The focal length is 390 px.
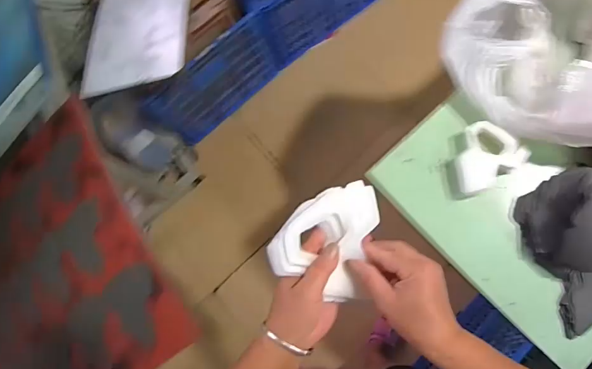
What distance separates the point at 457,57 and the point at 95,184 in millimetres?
660

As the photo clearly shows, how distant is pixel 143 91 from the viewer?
1118mm

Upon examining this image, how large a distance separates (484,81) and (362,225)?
34.7 cm

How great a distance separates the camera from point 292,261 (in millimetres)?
385

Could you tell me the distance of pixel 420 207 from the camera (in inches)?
23.15

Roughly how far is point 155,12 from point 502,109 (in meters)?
1.020

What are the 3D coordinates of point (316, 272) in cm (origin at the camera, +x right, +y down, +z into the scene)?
(1.8, 8.8, 38.1)

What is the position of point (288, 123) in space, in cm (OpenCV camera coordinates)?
(-3.1, -23.2, 148.3)

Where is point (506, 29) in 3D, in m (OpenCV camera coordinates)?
(0.385, -0.283, 0.599)

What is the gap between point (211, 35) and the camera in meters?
1.095

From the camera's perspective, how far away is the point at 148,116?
1.218 m

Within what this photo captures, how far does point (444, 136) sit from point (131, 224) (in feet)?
1.725

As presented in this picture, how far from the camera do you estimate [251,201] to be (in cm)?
143.7

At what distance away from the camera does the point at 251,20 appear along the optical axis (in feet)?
3.825

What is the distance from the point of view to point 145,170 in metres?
1.388

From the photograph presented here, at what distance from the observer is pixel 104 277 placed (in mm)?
572

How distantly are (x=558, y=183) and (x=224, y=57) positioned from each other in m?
1.062
